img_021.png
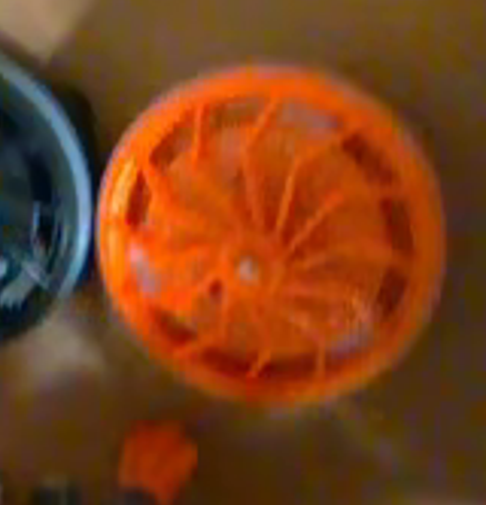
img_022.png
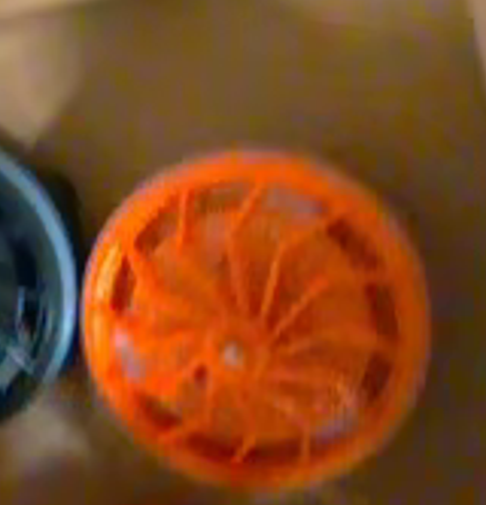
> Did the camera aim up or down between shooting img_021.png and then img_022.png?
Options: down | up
up
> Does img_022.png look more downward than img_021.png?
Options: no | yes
no
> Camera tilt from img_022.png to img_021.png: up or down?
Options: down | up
down
